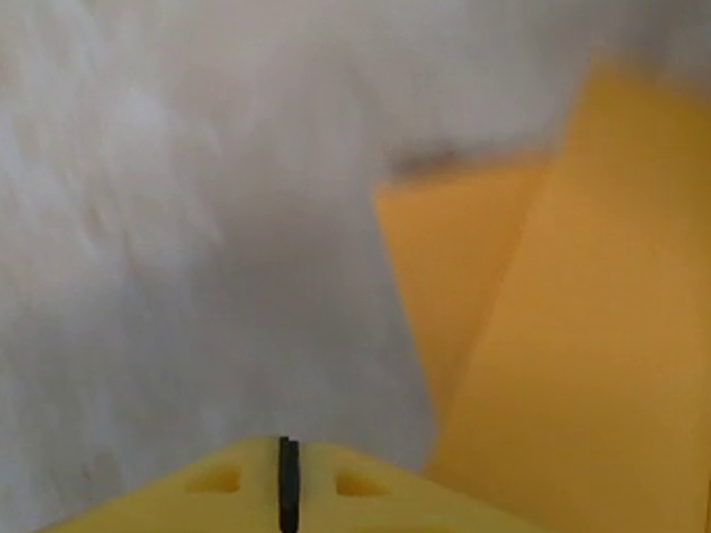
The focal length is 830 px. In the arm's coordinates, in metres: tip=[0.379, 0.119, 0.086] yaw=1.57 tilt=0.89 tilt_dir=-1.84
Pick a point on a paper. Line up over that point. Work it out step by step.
Paper: pixel (663, 354)
Going straight down, the gripper lands at: (627, 310)
Offset right in the picture ≈ 0.014 m
Offset up in the picture ≈ 0.002 m
Picture right, in the arm's axes = (cos(yaw), sin(yaw)) = (cos(1.57), sin(1.57)) = (0.001, 1.000)
Picture up, in the arm's axes = (-sin(yaw), cos(yaw)) = (-1.000, 0.001)
Move = offset right · picture right + offset up · picture up = 0.014 · (0.001, 1.000) + 0.002 · (-1.000, 0.001) = (-0.002, 0.014) m
New position = tip + move = (0.379, 0.119) + (-0.002, 0.014) = (0.377, 0.133) m
Distance to move = √((-0.002)² + 0.014²) = 0.014 m
Lined up before moving (within 0.02 m)? 0.014 < 0.02, so yes
